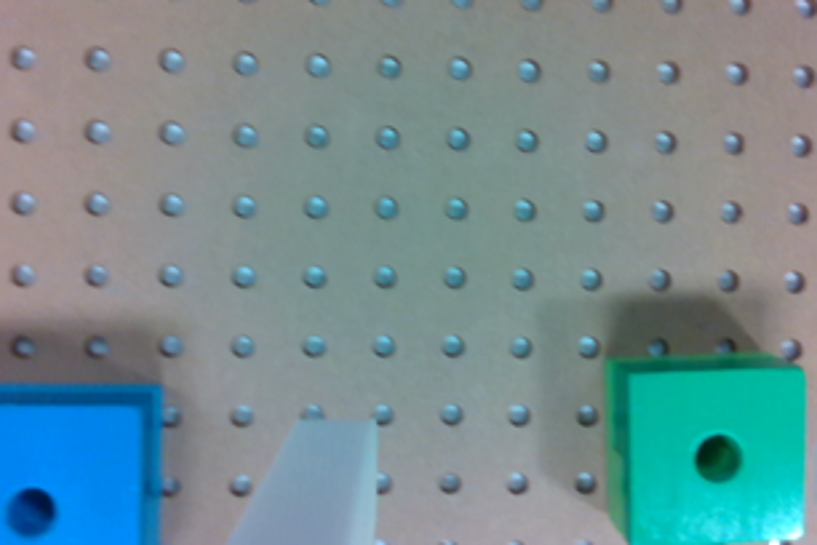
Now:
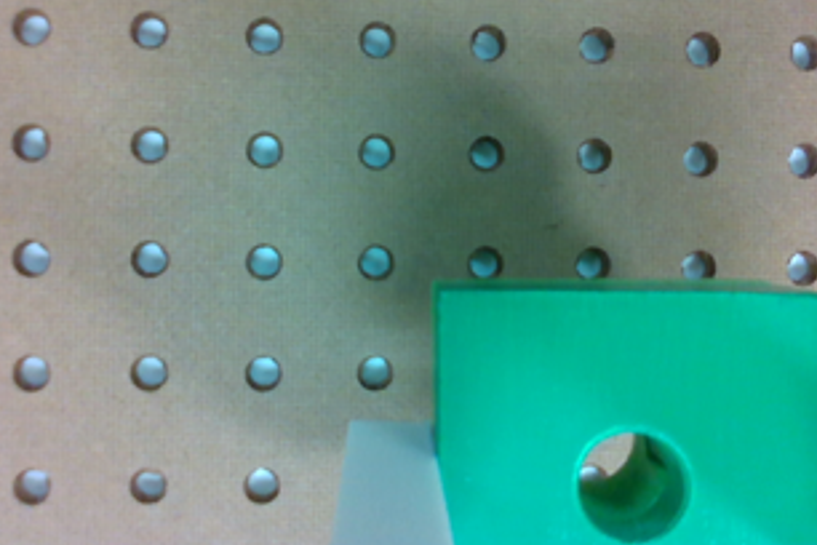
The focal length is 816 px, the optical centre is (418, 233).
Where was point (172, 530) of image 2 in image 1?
[466, 511]
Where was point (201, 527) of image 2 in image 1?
[483, 509]
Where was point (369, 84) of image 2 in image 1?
[588, 238]
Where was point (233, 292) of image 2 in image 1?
[503, 367]
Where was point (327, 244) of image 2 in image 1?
[560, 337]
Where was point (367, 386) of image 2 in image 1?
[583, 424]
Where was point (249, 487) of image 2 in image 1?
[511, 485]
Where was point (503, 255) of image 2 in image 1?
[670, 343]
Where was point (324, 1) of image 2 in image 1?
[561, 188]
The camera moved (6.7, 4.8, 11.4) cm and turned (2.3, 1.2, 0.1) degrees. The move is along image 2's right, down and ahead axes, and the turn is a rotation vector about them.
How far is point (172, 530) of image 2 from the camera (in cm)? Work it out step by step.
In image 1: (466, 511)
Lens distortion: small
With the camera's turn undone = (466, 511) rotated by (-2.3, -1.2, -0.1) degrees = (450, 548)
Parallax in x = 450 - 172 = 278 px
Pixels from centre = 450 - 418 = 32 px
Depth = (focal length * move right - pixels from centre * move ahead) / parallax = (816 * 6.7 - 32 * 11.4) / 278 = (5467.2 - 364.8) / 278 = 5102.4 / 278 = 18.4 cm
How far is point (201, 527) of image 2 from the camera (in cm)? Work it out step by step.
In image 1: (483, 509)
Lens distortion: small
With the camera's turn undone = (483, 509) rotated by (-2.3, -1.2, -0.1) degrees = (467, 545)
Parallax in x = 467 - 201 = 266 px
Pixels from centre = 467 - 418 = 49 px
Depth = (focal length * move right - pixels from centre * move ahead) / parallax = (816 * 6.7 - 49 * 11.4) / 266 = (5467.2 - 558.6) / 266 = 4908.6 / 266 = 18.5 cm
